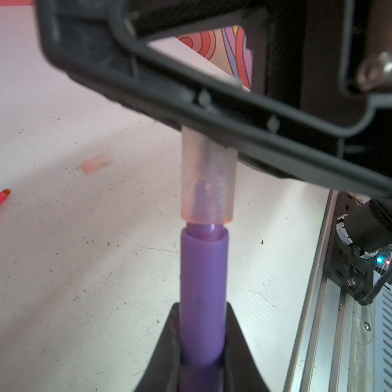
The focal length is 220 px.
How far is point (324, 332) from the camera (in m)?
0.260
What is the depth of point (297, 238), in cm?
33.2
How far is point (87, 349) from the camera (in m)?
0.182
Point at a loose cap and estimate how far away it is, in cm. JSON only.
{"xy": [97, 162], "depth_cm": 28.3}
